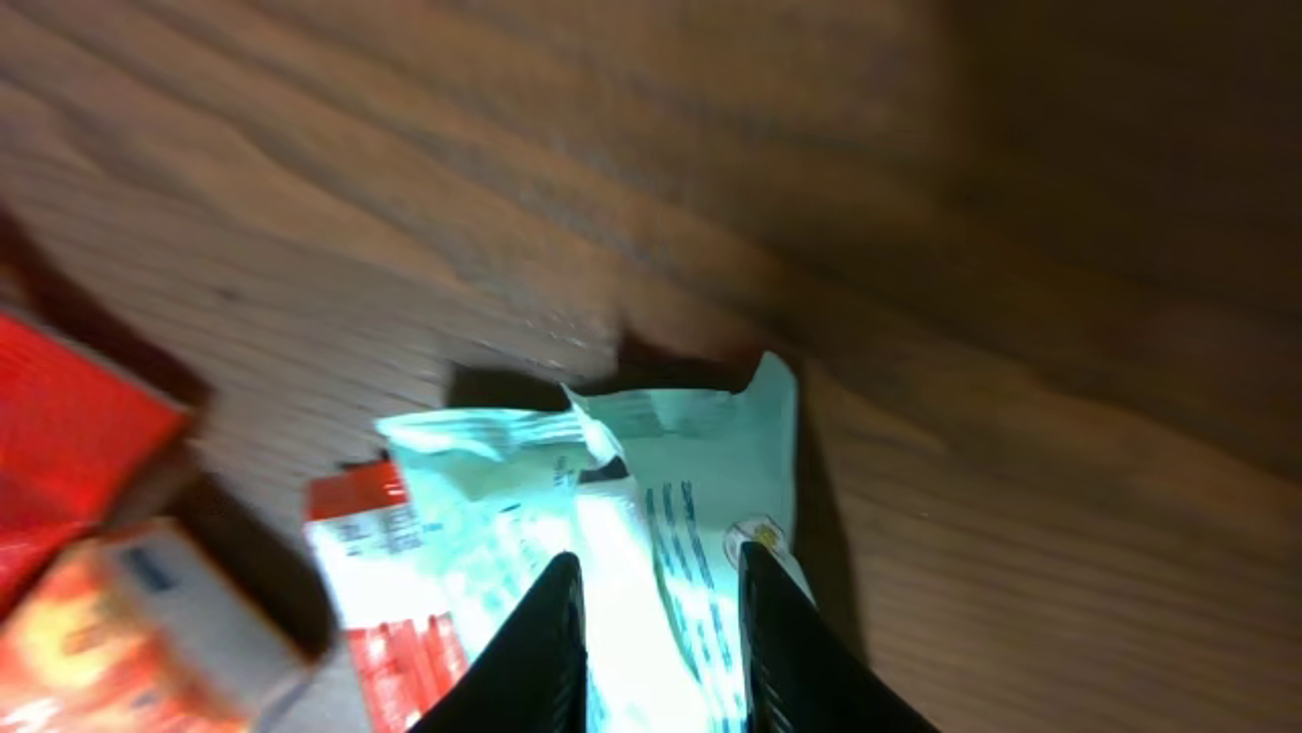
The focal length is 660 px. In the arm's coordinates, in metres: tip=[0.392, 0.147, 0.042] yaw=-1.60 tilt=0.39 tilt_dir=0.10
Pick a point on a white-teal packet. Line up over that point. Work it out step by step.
White-teal packet: pixel (643, 479)
Spot straight below the gripper: (651, 554)
Gap right in the picture: about -0.002 m
Gap up in the picture: about 0.013 m
Picture right, in the arm's axes = (cos(yaw), sin(yaw)) = (cos(-1.60), sin(-1.60)) = (-0.029, -1.000)
Picture up, in the arm's axes = (-sin(yaw), cos(yaw)) = (1.000, -0.029)
Move = gap right * picture right + gap up * picture up = -0.002 * (-0.029, -1.000) + 0.013 * (1.000, -0.029) = (0.013, 0.002) m
Target = tip + move = (0.392, 0.147) + (0.013, 0.002) = (0.405, 0.149) m
Length of the move = sqrt(0.013^2 + 0.002^2) = 0.013 m
Lined up to begin with (within 0.02 m)? 0.013 < 0.02, so yes
